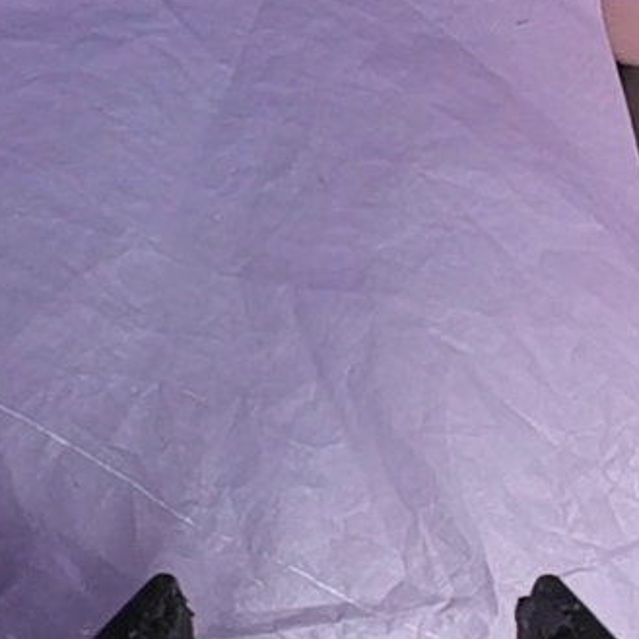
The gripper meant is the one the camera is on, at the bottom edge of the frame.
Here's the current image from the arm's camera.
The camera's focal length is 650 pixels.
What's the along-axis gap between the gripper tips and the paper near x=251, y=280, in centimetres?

9.1

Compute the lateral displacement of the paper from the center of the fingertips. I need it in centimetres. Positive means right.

-2.7

